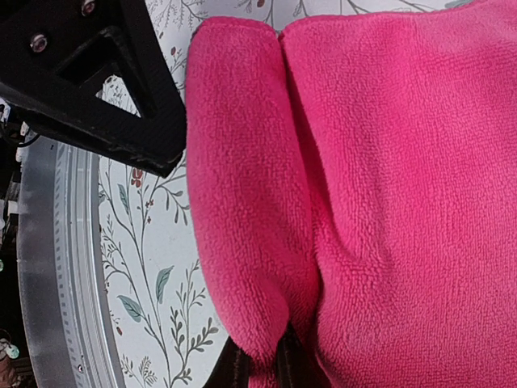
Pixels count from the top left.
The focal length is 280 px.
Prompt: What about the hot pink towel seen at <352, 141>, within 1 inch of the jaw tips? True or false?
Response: False.

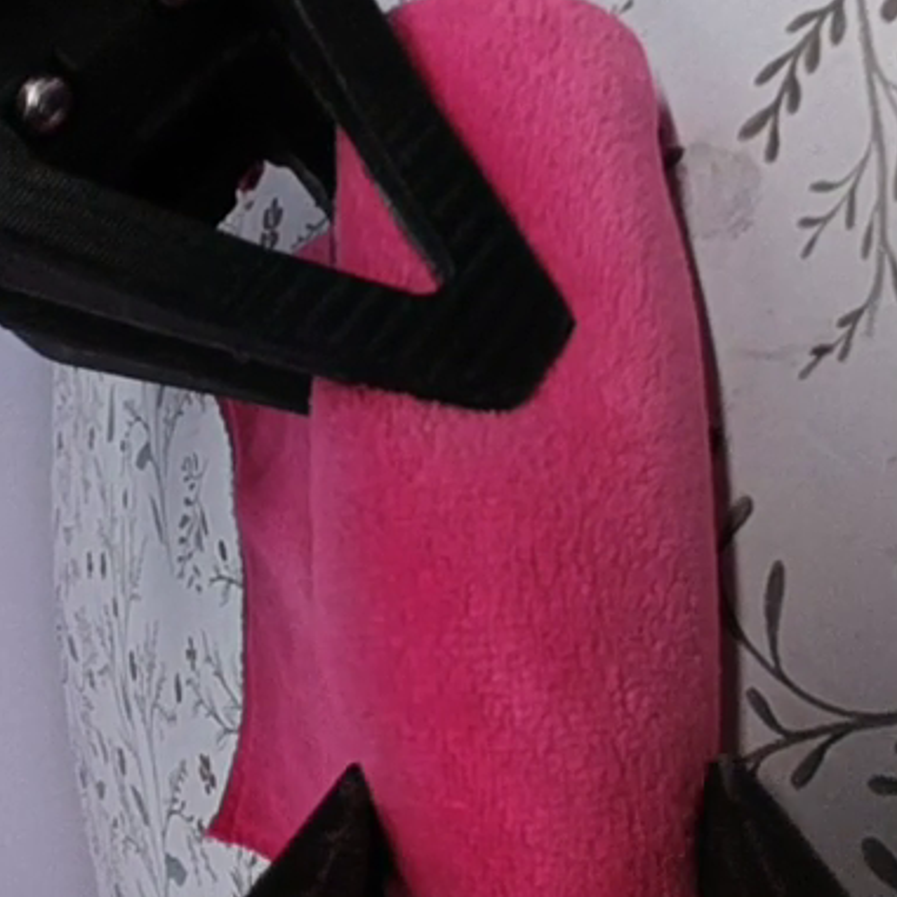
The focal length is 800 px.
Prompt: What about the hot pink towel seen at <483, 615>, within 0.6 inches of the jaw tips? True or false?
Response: False.

